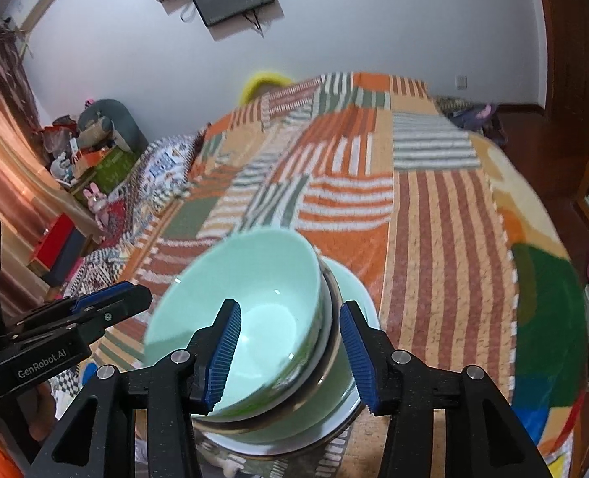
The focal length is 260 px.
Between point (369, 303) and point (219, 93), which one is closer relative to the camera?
point (369, 303)

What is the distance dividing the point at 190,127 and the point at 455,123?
158.8 centimetres

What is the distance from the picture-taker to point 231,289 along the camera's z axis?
0.200 m

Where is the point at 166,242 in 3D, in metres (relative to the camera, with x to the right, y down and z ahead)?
(-0.230, 0.006, 0.429)

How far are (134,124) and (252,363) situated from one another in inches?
69.02

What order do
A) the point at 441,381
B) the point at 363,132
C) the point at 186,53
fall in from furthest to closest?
the point at 186,53
the point at 363,132
the point at 441,381

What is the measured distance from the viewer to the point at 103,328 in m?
0.117

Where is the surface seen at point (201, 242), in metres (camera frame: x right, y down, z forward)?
(-0.144, 0.004, 0.386)

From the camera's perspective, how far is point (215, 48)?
1121mm

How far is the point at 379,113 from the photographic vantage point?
495 mm

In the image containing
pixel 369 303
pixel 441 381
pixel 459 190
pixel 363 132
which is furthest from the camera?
pixel 363 132

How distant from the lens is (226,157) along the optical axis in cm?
65.6

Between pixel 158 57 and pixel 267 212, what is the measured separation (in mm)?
1506

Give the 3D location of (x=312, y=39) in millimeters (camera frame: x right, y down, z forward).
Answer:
(103, -1091, 1108)

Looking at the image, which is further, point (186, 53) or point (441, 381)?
point (186, 53)

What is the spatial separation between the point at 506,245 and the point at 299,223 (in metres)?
0.237

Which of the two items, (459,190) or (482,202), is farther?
(459,190)

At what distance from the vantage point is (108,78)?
1120mm

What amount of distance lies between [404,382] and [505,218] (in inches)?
10.10

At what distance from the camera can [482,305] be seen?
17.4 centimetres

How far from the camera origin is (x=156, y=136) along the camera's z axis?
4.922ft

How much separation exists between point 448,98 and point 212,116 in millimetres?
1447

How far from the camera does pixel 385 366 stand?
2.81 inches
